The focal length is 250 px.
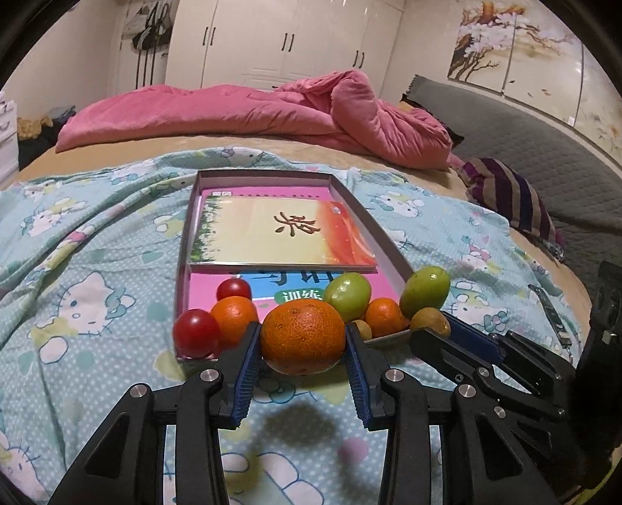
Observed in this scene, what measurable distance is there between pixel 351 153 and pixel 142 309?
740 millimetres

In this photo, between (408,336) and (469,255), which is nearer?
(408,336)

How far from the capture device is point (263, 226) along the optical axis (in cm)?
28.5

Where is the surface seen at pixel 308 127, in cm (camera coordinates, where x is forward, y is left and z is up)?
(68.9, 0.5, 38.5)

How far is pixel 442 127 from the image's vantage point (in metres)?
0.788

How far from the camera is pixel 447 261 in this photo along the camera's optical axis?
1.031 feet

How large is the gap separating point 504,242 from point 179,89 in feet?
5.168

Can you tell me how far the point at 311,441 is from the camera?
5.03 inches

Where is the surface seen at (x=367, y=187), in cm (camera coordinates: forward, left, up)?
(48.1, -11.5, 13.2)

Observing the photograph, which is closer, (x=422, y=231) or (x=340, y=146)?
(x=422, y=231)

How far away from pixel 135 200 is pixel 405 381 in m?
0.357

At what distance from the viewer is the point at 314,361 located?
97 millimetres

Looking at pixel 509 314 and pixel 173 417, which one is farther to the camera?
pixel 509 314

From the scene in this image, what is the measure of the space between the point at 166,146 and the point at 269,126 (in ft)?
1.012

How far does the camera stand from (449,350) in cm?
11.2

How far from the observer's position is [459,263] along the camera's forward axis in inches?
12.25

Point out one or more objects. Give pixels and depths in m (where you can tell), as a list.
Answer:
- blanket (71, 303)
- booklet (278, 236): 0.276 m

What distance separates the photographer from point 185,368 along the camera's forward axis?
0.134 meters
